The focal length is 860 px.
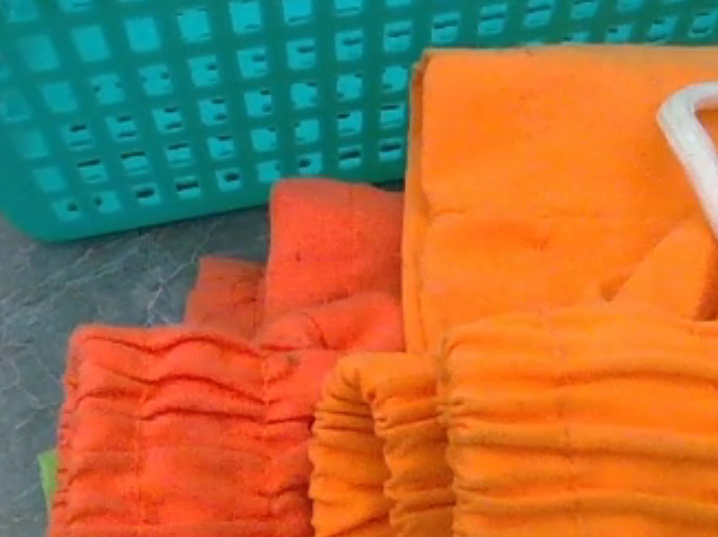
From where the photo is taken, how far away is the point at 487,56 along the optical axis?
0.159 metres

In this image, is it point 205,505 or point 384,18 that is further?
point 384,18

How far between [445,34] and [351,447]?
10.7cm

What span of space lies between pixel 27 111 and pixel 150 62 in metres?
0.030

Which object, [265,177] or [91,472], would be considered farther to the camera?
[265,177]

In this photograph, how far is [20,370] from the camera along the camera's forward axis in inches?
8.15

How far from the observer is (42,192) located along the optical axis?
20.5 cm

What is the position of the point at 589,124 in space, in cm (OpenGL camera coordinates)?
(3.9, 2.5, -15.2)

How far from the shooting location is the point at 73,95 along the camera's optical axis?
0.177 m

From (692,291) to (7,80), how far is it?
0.432 ft

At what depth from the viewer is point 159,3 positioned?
15.8 cm

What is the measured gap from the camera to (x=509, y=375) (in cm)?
9.7

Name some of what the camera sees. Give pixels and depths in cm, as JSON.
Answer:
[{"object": "gathered waistbands", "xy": [547, 480], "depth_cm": 9.4}]

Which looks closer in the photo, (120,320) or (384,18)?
(384,18)

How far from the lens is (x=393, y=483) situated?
0.332 feet

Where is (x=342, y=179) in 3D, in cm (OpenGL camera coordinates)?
(-0.5, 2.3, -22.6)

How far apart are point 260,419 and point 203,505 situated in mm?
15

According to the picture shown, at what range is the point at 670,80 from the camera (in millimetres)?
155
